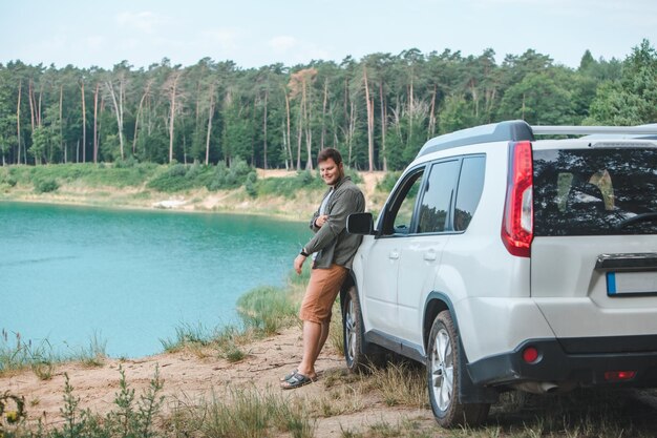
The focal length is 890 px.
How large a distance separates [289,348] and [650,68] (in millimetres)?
46625

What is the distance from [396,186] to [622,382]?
9.35 feet

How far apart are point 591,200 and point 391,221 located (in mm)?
2605

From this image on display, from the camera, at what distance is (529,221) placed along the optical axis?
4.75 meters

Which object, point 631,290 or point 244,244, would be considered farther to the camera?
point 244,244

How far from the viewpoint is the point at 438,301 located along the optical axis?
5723 mm

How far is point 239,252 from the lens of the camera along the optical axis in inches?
1759

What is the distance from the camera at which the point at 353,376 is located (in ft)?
26.5

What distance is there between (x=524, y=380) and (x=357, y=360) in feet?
10.7

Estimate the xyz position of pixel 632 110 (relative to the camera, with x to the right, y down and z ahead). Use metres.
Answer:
(16.84, -5.99, 49.12)

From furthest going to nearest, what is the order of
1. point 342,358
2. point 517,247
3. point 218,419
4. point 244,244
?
point 244,244
point 342,358
point 218,419
point 517,247

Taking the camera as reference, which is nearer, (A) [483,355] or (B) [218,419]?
(A) [483,355]

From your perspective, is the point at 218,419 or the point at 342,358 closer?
the point at 218,419

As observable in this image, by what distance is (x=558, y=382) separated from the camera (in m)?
4.84

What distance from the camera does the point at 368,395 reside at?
729 centimetres

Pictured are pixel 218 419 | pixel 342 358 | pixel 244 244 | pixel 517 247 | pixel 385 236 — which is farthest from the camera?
pixel 244 244

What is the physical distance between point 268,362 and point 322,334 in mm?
1555

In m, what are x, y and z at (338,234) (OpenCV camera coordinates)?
(0.09, 0.14, 7.90)

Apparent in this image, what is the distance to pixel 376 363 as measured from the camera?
8031 mm

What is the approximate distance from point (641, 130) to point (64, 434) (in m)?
3.90

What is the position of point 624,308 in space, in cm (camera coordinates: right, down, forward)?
(159, 48, 475)

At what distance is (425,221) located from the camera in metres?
6.32

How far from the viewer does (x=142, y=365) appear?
1038 cm
